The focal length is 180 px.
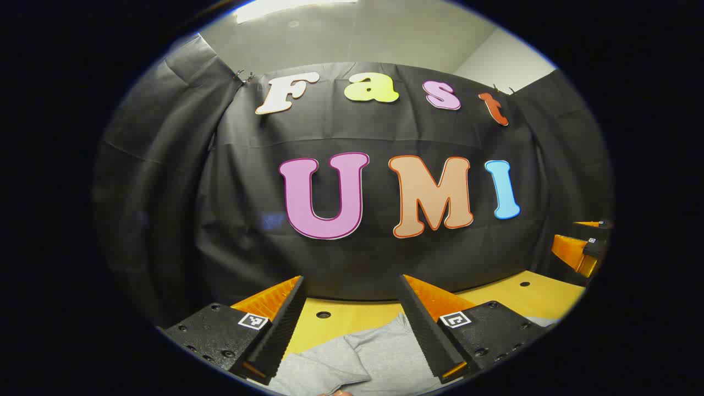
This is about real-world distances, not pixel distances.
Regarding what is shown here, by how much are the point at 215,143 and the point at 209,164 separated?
11.1cm

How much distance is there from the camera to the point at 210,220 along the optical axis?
1.756ft

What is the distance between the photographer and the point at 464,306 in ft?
0.240

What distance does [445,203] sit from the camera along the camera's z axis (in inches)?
22.71

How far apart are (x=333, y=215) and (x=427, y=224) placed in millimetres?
332

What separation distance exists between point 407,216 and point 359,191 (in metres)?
0.190

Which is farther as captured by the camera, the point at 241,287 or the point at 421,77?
the point at 421,77

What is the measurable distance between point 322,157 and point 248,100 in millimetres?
573

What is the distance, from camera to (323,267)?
588mm

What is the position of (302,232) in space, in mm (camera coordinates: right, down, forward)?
(-173, 127, 591)

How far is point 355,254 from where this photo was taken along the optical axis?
0.580 metres

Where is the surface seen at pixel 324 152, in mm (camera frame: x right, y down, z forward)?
(-99, -199, 610)

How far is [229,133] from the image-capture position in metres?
0.582

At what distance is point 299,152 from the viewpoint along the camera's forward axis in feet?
2.010

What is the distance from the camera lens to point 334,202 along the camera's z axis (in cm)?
59.5
